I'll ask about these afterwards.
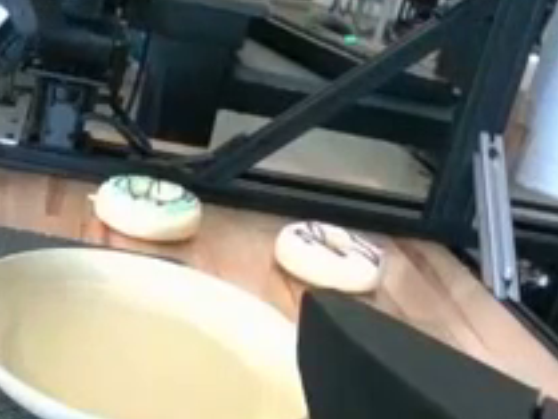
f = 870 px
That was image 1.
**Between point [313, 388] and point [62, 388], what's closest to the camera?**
The nearer one is point [313, 388].

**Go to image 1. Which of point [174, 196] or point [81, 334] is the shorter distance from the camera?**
Should be point [81, 334].

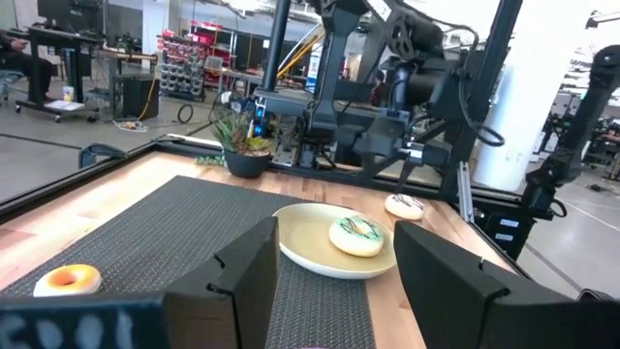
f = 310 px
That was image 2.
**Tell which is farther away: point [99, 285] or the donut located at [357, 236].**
That's the donut located at [357, 236].

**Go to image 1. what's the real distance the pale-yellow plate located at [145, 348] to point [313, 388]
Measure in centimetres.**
I get 35 cm.

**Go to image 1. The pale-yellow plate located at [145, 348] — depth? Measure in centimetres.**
44 cm.

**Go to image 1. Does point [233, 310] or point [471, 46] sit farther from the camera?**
Probably point [471, 46].

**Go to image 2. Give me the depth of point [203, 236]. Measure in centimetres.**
I'd say 38 cm.

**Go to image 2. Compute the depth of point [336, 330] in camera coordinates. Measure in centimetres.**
Looks like 29 cm.

